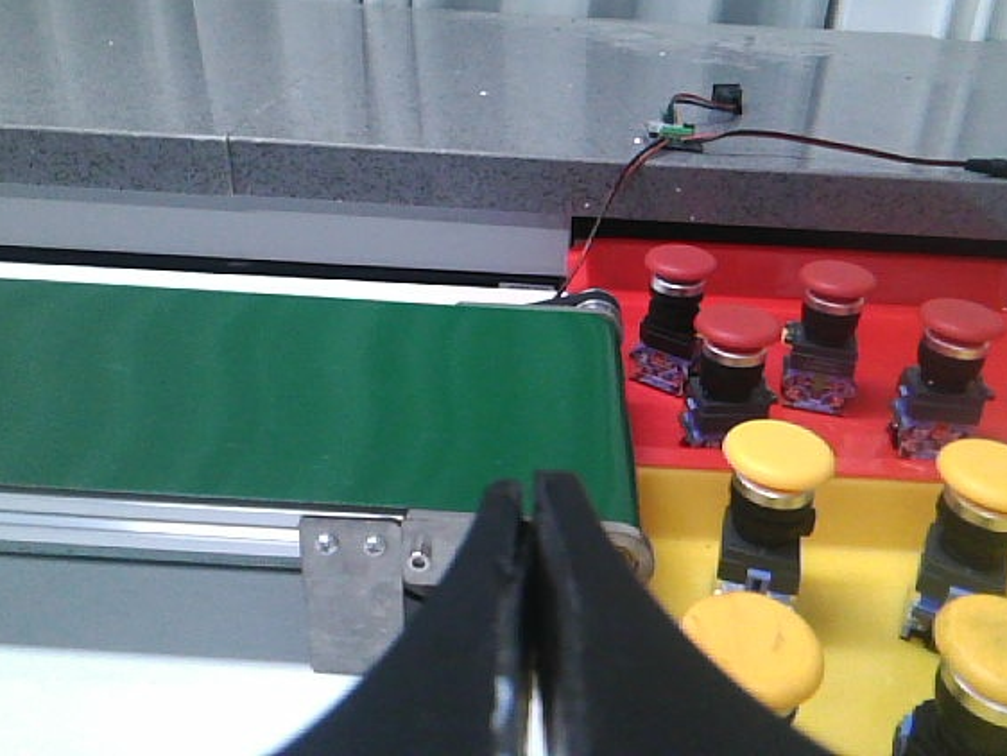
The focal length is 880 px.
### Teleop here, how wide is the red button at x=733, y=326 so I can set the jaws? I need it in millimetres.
37

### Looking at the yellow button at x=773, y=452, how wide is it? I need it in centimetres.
3.7

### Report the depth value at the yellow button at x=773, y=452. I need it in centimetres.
31.0

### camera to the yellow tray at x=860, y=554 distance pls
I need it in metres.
0.377

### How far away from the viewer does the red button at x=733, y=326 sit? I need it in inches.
15.4

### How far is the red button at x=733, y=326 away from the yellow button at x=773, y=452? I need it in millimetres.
93

